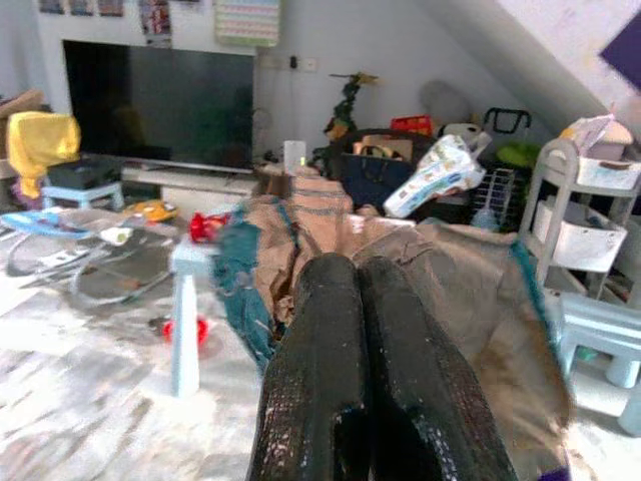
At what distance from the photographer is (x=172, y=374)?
1178 millimetres

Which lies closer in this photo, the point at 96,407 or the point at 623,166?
the point at 96,407

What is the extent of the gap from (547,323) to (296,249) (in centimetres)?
7.3

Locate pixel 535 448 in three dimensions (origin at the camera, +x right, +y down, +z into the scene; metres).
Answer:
(0.048, 0.047, 0.092)

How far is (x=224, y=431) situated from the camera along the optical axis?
1.108 meters

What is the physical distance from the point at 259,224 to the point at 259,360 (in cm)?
4.4

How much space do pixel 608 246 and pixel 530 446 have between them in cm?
167.7

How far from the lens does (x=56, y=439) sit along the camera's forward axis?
103.8 cm

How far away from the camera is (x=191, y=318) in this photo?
3.707ft

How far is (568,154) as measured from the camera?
59.57 inches

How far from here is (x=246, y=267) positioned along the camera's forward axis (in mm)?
116

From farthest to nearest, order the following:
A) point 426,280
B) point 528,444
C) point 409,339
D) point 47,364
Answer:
point 47,364
point 426,280
point 528,444
point 409,339

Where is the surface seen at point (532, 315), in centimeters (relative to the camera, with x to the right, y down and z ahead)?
(5.5, 1.9, 10.6)

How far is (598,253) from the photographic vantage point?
4.803ft

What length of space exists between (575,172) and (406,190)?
621mm

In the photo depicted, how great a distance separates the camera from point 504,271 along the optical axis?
0.114 metres

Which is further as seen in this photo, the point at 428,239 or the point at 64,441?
the point at 64,441

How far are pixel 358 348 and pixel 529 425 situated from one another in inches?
2.31

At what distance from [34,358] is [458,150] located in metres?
1.679

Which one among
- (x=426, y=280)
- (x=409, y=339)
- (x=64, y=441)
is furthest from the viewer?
(x=64, y=441)

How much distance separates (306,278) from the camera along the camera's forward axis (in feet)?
0.281

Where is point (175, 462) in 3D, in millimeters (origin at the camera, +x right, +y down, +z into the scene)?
(-368, 553, 1013)

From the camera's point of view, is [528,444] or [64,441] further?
[64,441]
